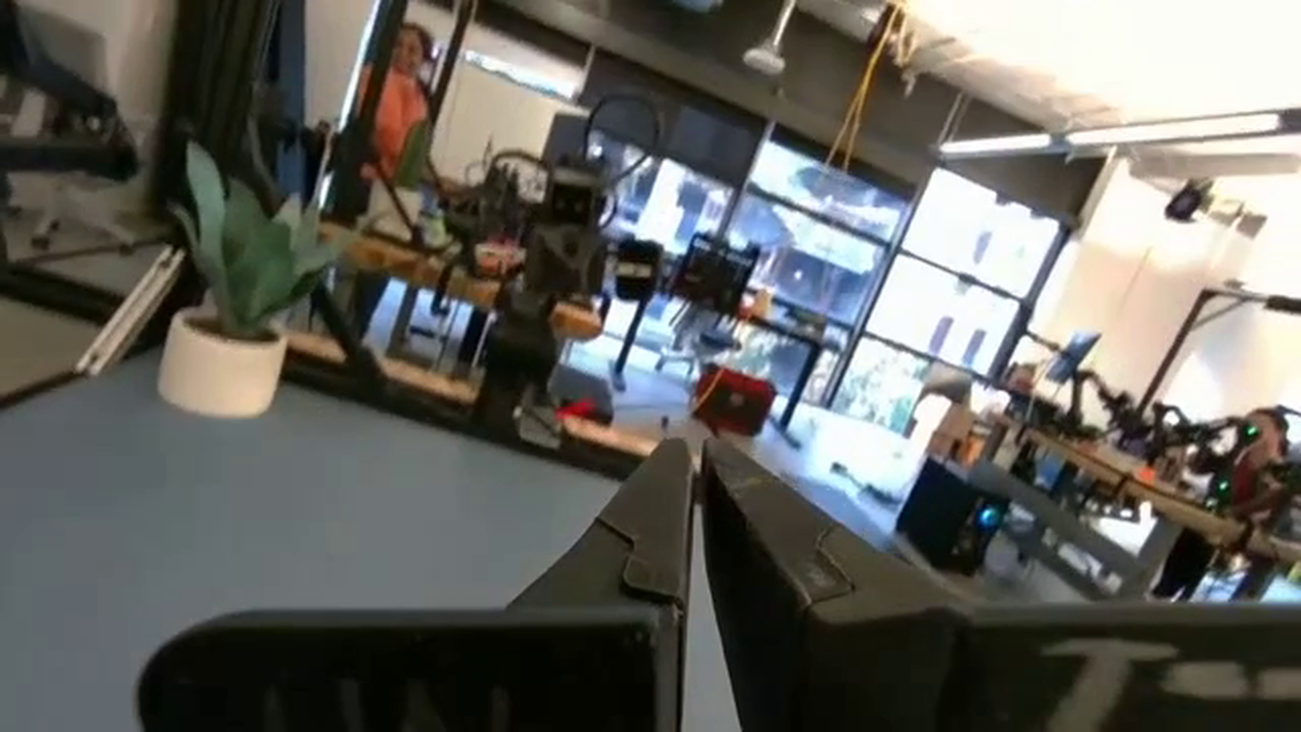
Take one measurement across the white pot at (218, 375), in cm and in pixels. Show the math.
Real size ≈ 7.5 cm
Edges: (207, 416), (228, 339)
Apparent size = √((228 − 207)² + (416 − 339)²) = 80 px
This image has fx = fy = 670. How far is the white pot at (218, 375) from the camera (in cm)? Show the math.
Distance from the camera = focal length × real size / apparent size = 670 × 7.5 / 80 = 62.8 cm
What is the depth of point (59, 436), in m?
0.499
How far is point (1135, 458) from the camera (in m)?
3.301
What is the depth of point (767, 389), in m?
4.390
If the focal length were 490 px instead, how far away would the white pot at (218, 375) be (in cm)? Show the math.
Distance from the camera = focal length × real size / apparent size = 490 × 7.5 / 80 = 45.9 cm
